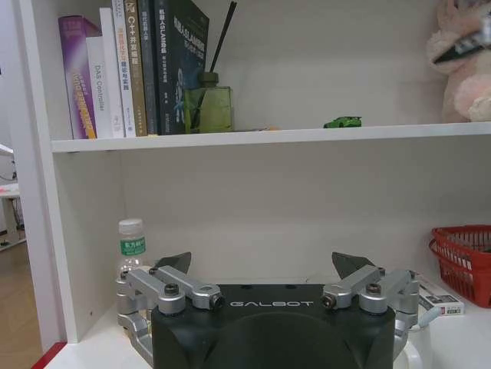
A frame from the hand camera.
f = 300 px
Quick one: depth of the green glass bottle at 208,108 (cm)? around 57.0 cm
